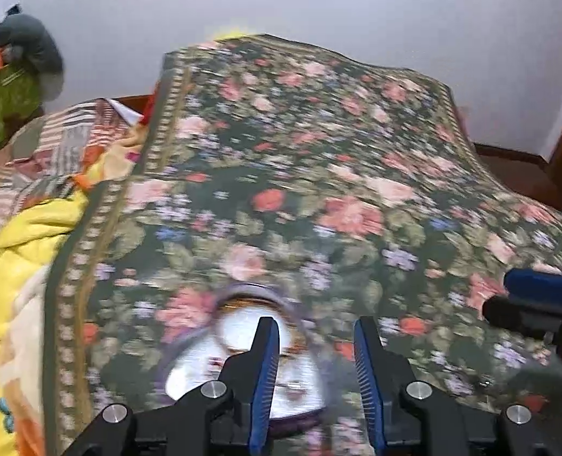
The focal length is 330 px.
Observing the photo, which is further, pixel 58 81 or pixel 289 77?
pixel 58 81

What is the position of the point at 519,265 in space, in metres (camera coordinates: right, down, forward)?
(0.244, 0.037, 0.277)

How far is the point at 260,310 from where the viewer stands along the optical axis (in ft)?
0.721

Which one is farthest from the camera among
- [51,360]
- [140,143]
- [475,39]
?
[475,39]

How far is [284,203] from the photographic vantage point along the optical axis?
0.305 meters

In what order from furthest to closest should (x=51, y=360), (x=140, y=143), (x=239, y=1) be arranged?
(x=239, y=1) > (x=140, y=143) > (x=51, y=360)

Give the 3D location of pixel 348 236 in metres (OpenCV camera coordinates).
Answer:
(0.057, 0.007, 0.279)

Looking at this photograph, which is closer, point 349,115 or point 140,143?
point 140,143

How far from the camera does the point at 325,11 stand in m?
1.235

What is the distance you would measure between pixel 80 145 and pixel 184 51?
41.1 cm

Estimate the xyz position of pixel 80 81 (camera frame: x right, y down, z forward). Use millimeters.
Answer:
(-992, -713, 1293)

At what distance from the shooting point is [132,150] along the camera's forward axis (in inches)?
21.34

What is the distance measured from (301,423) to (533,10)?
6.973ft

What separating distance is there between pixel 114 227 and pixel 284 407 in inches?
9.01

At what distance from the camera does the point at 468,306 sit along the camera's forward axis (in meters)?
0.260

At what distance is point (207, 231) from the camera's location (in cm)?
29.2

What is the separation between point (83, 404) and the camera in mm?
191

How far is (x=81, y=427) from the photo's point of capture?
0.181m

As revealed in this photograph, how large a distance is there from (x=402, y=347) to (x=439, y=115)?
71.4 cm

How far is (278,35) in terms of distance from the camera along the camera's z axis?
51.42 inches

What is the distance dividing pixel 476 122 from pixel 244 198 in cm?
190.3

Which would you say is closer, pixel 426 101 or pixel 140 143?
pixel 140 143

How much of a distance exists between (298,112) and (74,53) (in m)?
1.313
